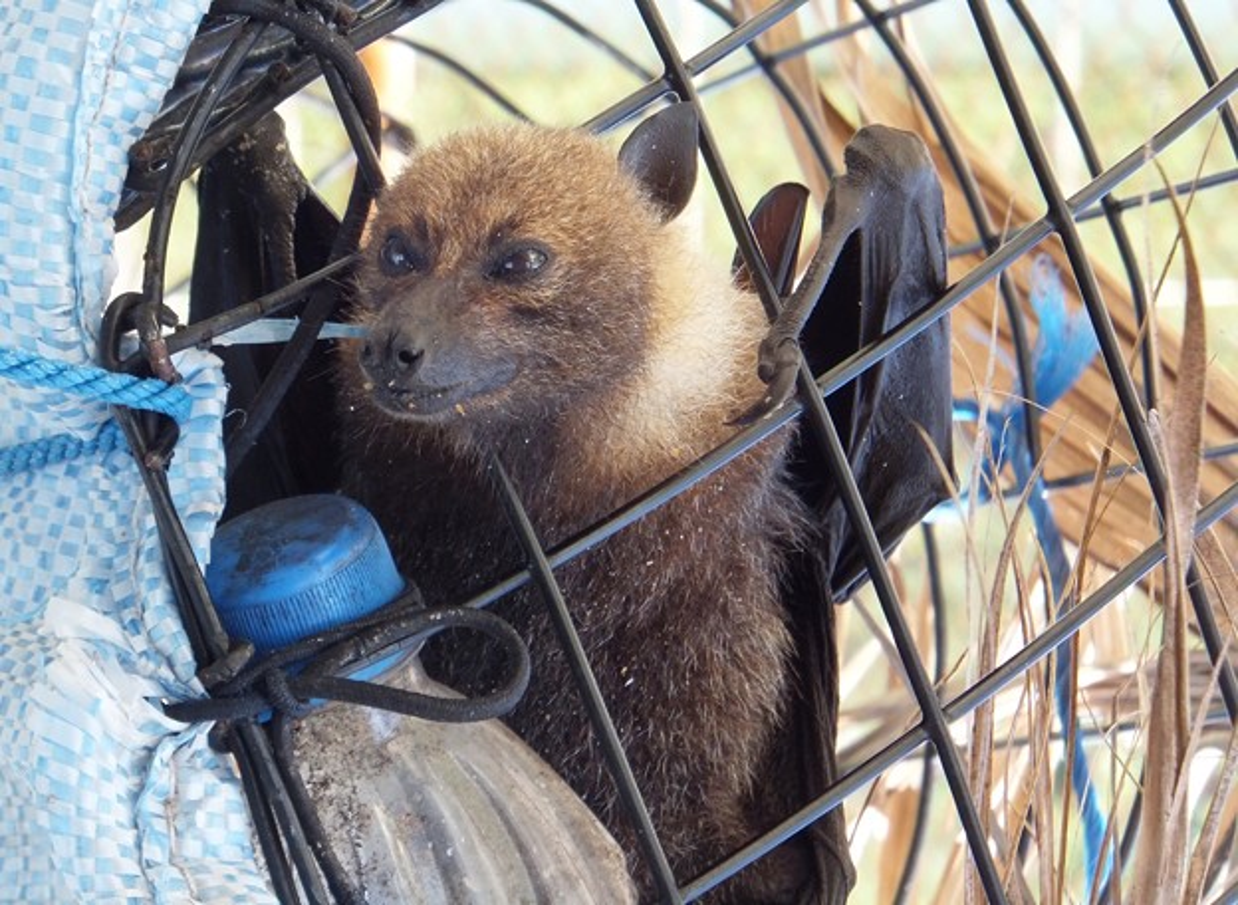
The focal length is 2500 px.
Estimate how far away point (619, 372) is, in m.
0.535
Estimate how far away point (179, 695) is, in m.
0.412
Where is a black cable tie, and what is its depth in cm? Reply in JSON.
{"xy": [350, 653], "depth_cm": 41.3}
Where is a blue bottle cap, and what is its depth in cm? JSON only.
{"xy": [300, 570], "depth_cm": 41.8}
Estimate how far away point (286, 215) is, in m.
0.538
